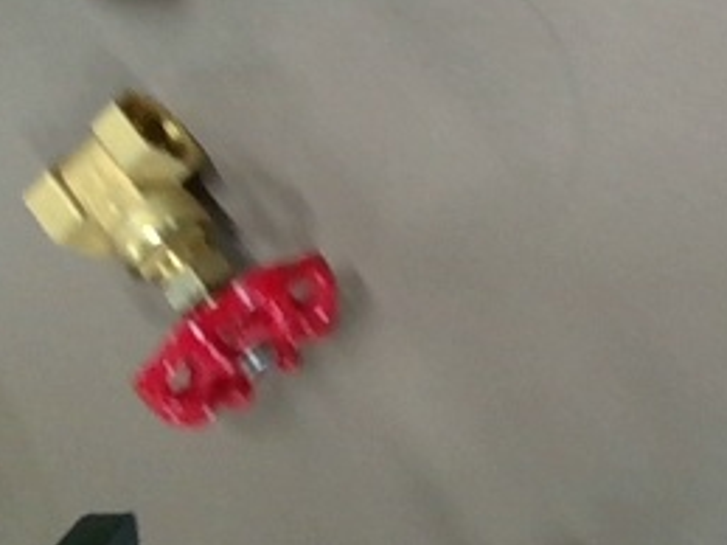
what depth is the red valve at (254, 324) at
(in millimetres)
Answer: Roughly 233 millimetres.
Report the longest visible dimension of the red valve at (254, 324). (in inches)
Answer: Roughly 1.9 inches.
